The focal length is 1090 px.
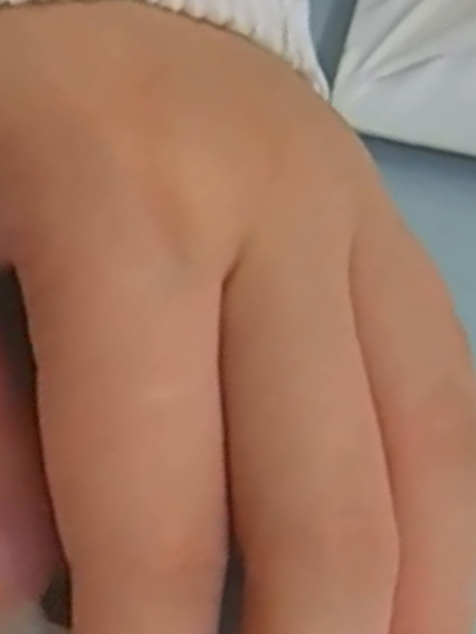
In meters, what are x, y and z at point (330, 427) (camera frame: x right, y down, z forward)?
(0.011, 0.012, 0.126)

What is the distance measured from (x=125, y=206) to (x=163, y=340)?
0.02 m

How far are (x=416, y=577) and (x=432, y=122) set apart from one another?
0.09m

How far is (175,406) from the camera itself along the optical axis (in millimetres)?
125

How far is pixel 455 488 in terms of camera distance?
0.13 metres

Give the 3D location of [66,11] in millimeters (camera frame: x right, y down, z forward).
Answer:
(-22, -39, 136)

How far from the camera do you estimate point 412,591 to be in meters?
0.13

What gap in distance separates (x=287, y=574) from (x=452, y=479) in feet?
0.09

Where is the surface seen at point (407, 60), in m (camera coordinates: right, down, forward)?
(0.031, -0.047, 0.196)

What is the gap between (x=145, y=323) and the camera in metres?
0.12

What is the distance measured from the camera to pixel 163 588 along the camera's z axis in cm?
12.4

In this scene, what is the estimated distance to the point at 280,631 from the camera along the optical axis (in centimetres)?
12.1

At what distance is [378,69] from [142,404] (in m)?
0.10

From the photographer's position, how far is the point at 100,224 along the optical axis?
0.12m

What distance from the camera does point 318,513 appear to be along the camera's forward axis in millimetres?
122

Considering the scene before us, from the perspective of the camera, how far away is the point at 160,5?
145 mm
